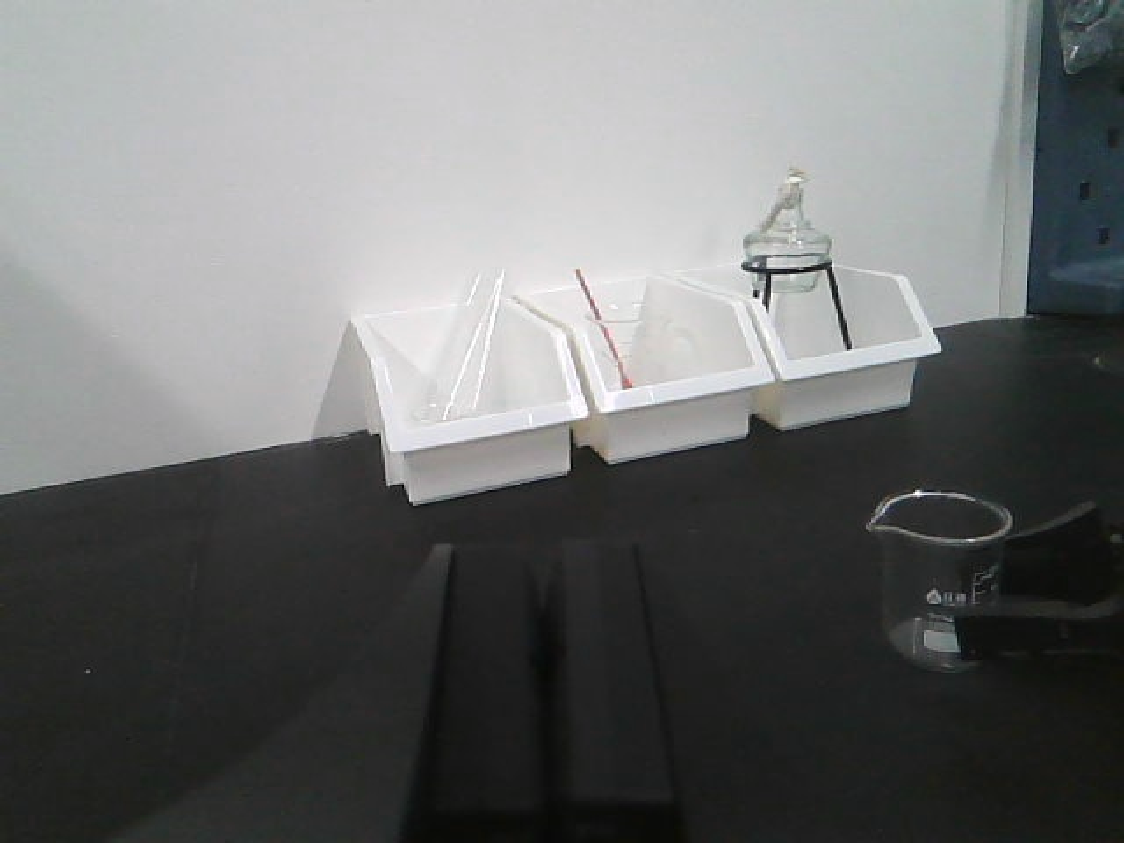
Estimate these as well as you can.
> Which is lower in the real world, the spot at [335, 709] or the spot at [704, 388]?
the spot at [704, 388]
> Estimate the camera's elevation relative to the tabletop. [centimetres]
26.7 cm
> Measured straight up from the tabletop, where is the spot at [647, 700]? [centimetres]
21.3 cm
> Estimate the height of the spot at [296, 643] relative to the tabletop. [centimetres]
0.0 cm
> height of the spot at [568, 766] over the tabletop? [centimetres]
21.3 cm
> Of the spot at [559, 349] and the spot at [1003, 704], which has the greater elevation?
the spot at [559, 349]
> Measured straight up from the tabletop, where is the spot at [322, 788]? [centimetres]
22.0 cm
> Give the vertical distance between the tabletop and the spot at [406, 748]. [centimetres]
21.8 cm
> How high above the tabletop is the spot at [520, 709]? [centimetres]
21.3 cm
